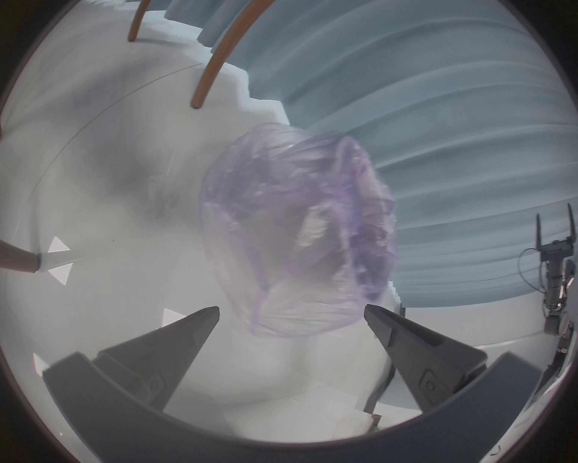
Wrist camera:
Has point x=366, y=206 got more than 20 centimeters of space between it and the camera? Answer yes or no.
yes

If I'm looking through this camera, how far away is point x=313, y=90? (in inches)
14.3

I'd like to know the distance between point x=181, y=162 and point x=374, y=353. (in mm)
1530

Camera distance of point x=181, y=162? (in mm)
242

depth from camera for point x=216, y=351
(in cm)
23.8

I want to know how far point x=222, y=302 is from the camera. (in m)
0.271

